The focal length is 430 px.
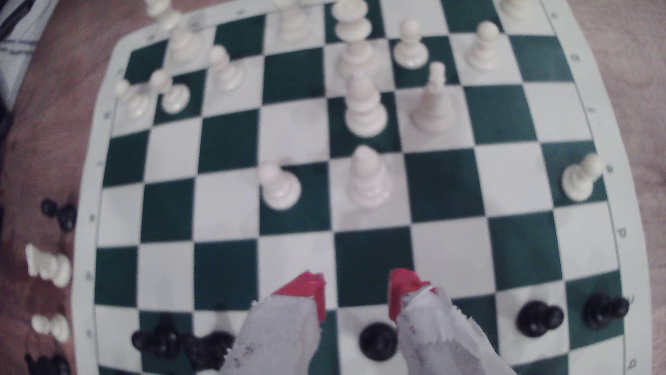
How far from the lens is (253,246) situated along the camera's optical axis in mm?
206

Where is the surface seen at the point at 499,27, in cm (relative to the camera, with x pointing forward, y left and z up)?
(23.2, -9.3, 10.4)

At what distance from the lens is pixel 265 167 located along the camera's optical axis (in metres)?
0.185

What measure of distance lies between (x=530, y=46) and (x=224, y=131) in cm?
18.8

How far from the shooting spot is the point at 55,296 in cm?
21.0

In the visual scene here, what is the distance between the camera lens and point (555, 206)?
0.193 m

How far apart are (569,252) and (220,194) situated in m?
0.182

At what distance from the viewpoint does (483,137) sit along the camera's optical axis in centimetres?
21.0

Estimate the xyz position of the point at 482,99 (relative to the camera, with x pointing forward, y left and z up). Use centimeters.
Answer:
(21.7, -7.1, 5.3)

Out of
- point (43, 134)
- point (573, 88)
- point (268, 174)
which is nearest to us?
point (268, 174)

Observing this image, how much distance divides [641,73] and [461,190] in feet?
0.547

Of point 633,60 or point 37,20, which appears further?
point 37,20

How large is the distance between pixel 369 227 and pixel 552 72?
0.142 m

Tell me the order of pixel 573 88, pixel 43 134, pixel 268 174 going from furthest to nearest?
pixel 43 134
pixel 573 88
pixel 268 174

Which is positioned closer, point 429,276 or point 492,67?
point 429,276

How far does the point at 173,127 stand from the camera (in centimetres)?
23.6

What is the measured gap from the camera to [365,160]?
0.175m

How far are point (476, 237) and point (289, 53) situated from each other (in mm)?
149

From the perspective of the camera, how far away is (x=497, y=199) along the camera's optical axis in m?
0.199

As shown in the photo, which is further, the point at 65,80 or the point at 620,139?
the point at 65,80

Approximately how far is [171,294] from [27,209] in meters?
0.166

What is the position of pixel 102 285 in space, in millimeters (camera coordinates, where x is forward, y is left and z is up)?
(208, 146, -53)

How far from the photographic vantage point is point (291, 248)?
0.204m
